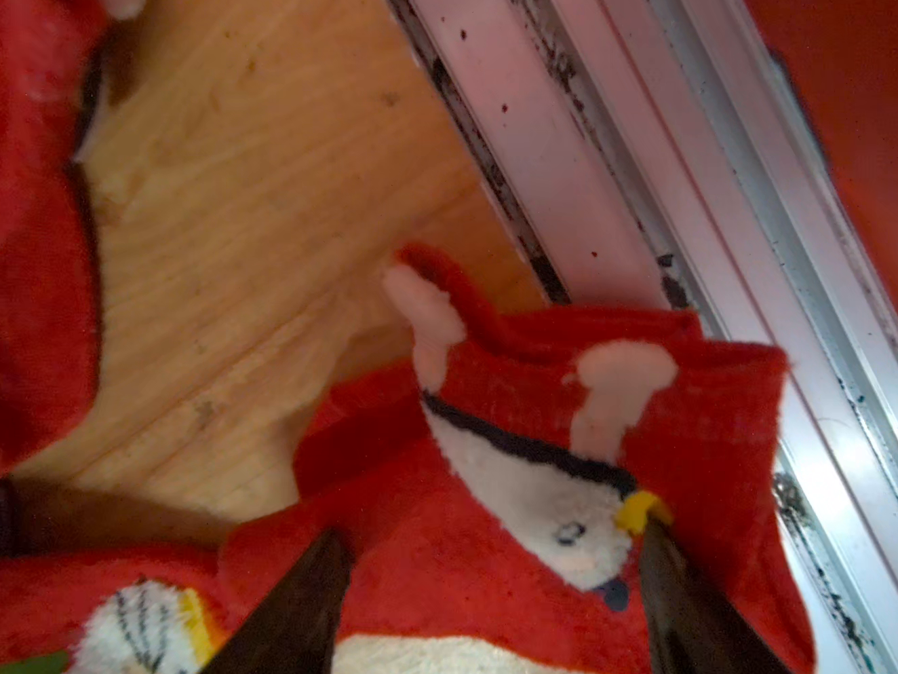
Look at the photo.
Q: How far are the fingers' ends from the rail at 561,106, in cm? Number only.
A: 9.7
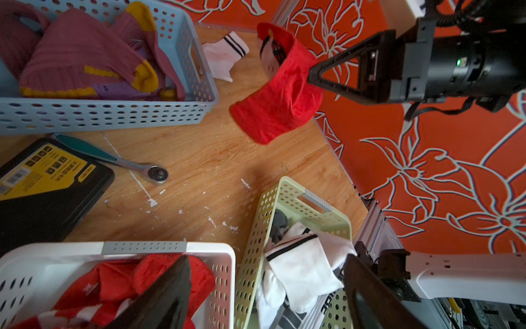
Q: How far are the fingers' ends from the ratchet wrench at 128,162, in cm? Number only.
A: 28.9
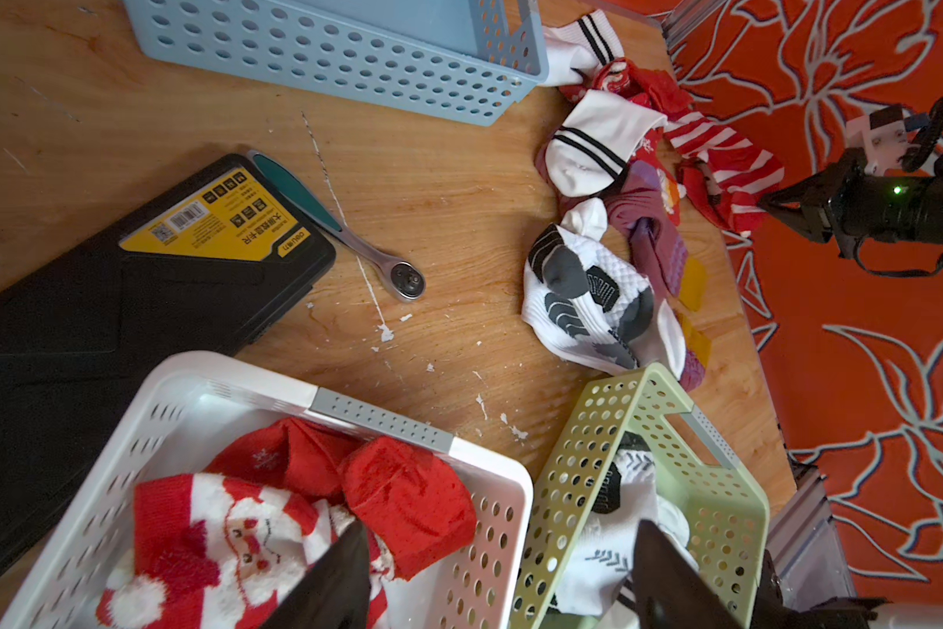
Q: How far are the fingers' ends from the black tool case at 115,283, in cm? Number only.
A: 24.5
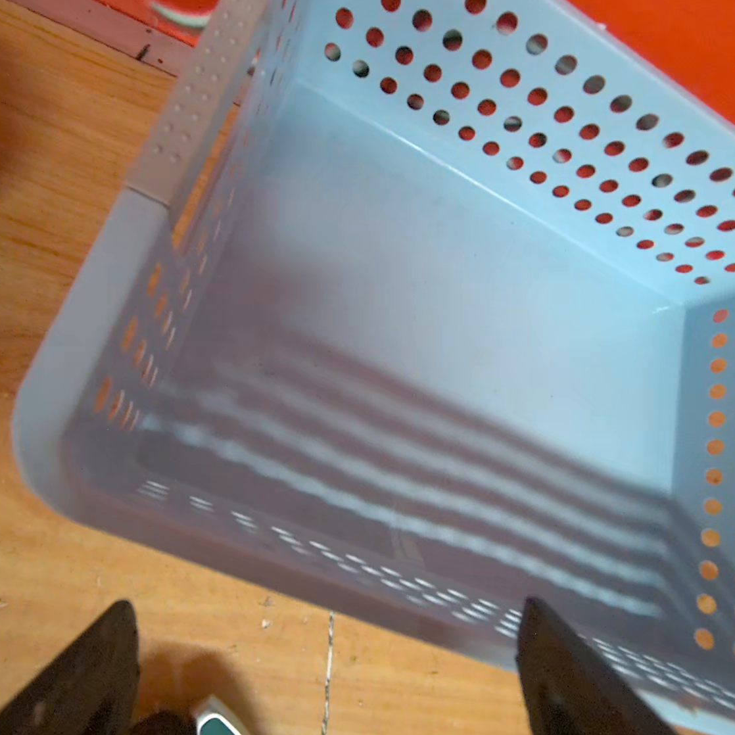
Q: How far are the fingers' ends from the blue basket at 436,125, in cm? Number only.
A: 21.0
